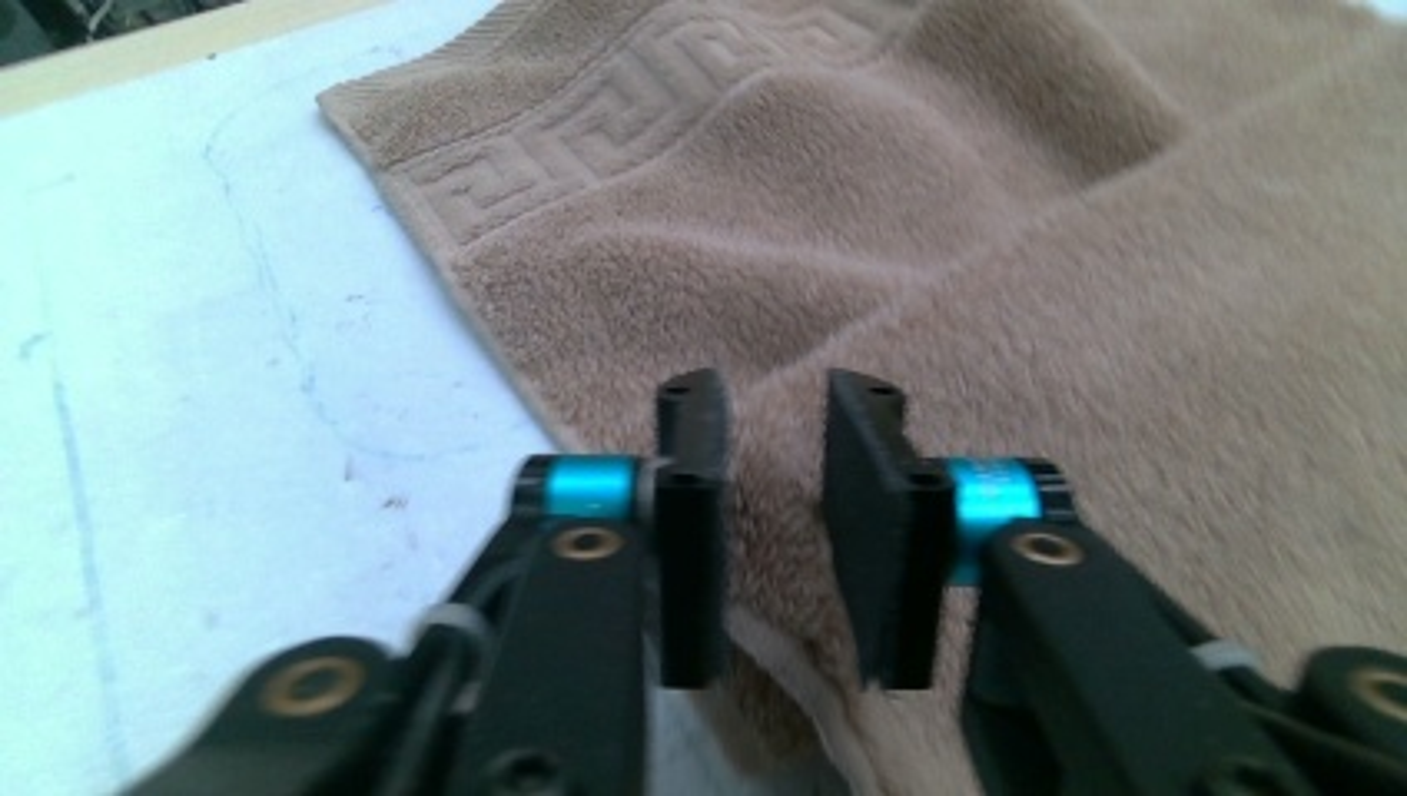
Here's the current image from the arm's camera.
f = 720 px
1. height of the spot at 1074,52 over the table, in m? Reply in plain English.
It's 0.017 meters up.
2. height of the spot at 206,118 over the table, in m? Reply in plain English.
It's 0.000 meters up.
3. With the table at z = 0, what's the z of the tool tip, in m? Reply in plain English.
The drop is 0.045 meters.
